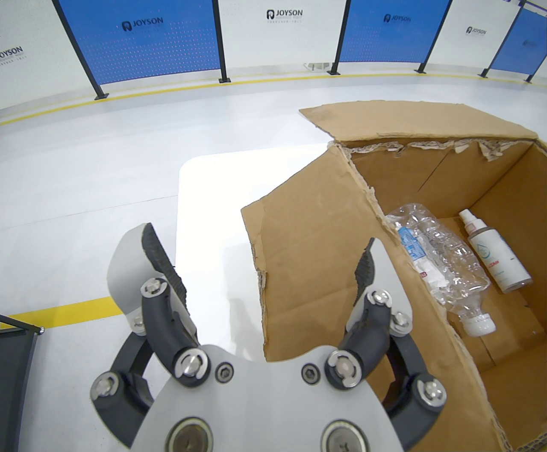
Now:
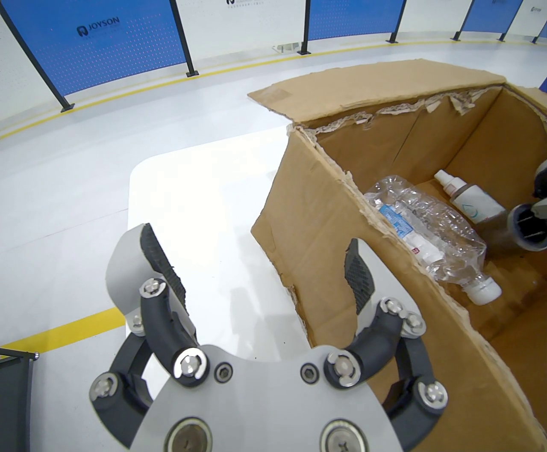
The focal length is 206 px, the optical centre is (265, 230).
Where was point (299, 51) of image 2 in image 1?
[329, 71]
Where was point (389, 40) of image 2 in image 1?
[417, 70]
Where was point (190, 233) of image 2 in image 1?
[235, 230]
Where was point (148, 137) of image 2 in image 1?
[176, 134]
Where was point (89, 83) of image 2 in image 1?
[126, 76]
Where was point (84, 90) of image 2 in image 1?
[119, 82]
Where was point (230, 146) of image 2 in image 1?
[273, 155]
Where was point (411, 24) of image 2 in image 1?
[440, 57]
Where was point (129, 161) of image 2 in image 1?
[156, 155]
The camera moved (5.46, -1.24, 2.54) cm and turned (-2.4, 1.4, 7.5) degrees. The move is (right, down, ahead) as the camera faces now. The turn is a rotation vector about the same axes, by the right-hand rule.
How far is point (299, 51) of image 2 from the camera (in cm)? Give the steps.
Match in image 1: (329, 71)
Lens distortion: too large to triangulate
Depth by eye ≈ 242.8 cm
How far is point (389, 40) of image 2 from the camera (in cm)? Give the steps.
Match in image 1: (417, 70)
Lens distortion: too large to triangulate
Depth by eye ≈ 268.9 cm
